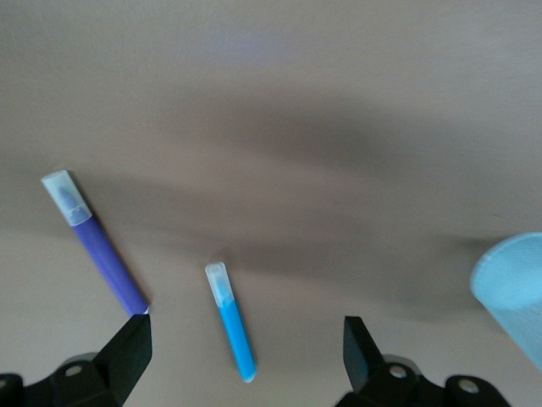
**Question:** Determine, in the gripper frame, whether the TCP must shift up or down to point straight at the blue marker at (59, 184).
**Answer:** To aim directly at the blue marker at (59, 184), the end effector must shift, in its own frame, up.

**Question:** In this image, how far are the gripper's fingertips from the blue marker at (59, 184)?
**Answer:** The fingertips are 15.5 centimeters from the blue marker at (59, 184).

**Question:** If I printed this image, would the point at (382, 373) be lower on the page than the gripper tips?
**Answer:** Yes.

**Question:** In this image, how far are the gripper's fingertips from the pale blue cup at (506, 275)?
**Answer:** The fingertips are 23.4 centimeters from the pale blue cup at (506, 275).

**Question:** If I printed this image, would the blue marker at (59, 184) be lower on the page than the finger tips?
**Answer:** No.

